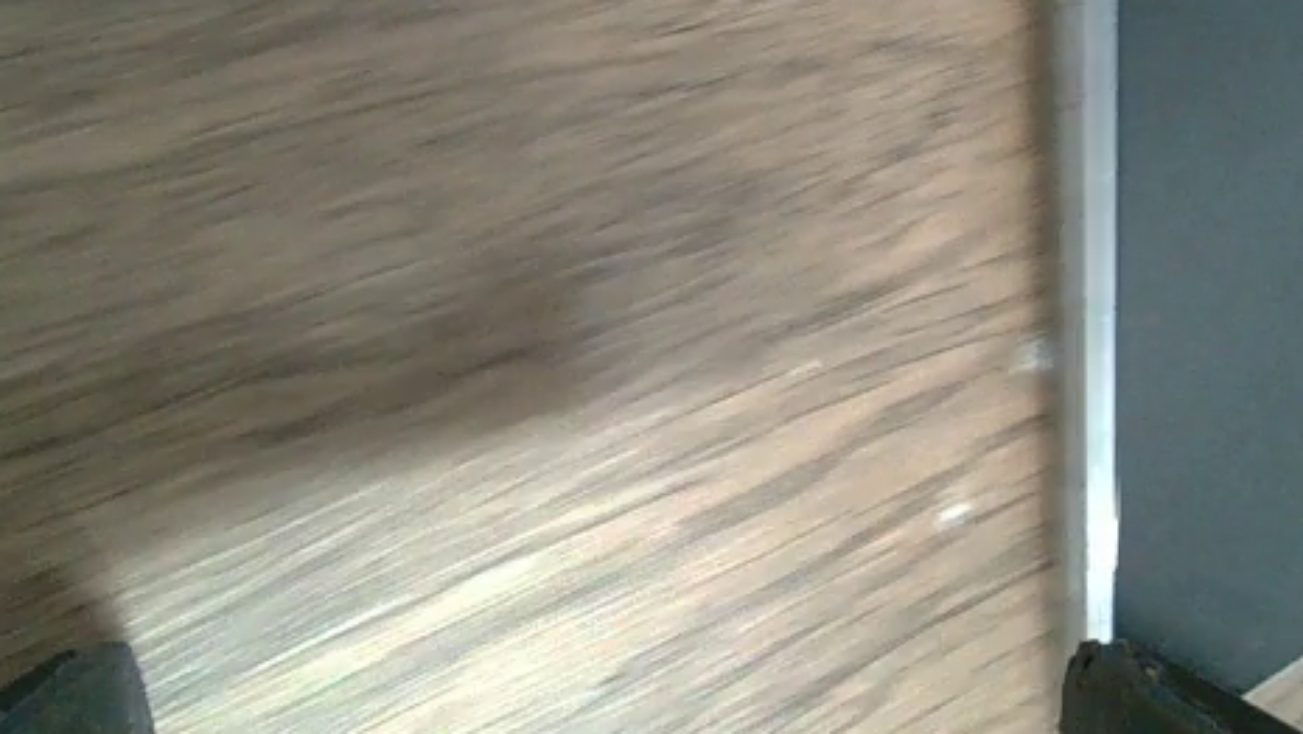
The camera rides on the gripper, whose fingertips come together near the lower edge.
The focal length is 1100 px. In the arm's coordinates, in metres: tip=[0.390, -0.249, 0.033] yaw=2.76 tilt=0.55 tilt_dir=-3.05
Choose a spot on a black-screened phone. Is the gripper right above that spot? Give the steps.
Black-screened phone: at (1242, 166)
Where the gripper would land: (494, 607)
Gap right in the picture: about 0.109 m
Gap up in the picture: about 0.042 m
Picture right, in the arm's axes = (cos(yaw), sin(yaw)) = (cos(2.76), sin(2.76)) = (-0.928, 0.372)
Picture up, in the arm's axes = (-sin(yaw), cos(yaw)) = (-0.372, -0.928)
Move = gap right * picture right + gap up * picture up = 0.109 * (-0.928, 0.372) + 0.042 * (-0.372, -0.928) = (-0.117, 0.002) m
Target = tip + move = (0.390, -0.249) + (-0.117, 0.002) = (0.273, -0.247) m
Distance to move = sqrt((-0.117)^2 + 0.002^2) = 0.117 m
Lined up (within 0.02 m)? 0.117 >= 0.02, so no
